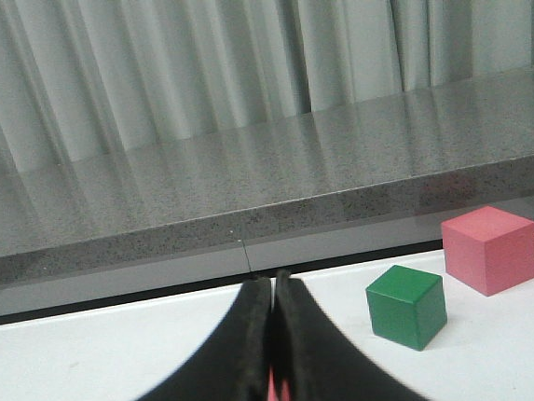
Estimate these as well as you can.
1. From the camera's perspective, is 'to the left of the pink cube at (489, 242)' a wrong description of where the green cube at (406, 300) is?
no
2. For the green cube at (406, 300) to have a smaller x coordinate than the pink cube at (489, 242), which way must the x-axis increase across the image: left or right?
right
